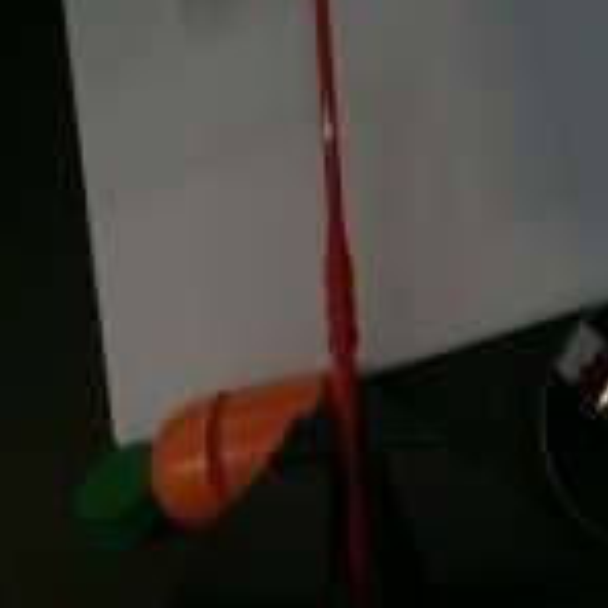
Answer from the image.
Out of the surface at (26, 34) and the surface at (552, 125), which one is the farther away?
Options: the surface at (552, 125) | the surface at (26, 34)
the surface at (26, 34)
Is the surface at (568, 129) more remote from the camera than the surface at (96, 195)?
Options: No | Yes
No
Tell me the distance from the viewpoint to the surface at (548, 527).
Options: 3.3 in | 0.9 in | 1.7 in
3.3 in
I'm wondering how far the surface at (96, 195) is from the surface at (26, 34).
Options: 3.1 in | 1.8 in
3.1 in
Estimate, in the real 3D scene, the distance from the surface at (552, 125) to the surface at (170, 445).
Options: 24.5 in | 9.8 in | 6.2 in | 15.5 in
6.2 in
Distance of the surface at (170, 445) from the lens?
Options: 9.3 in | 4.8 in
9.3 in
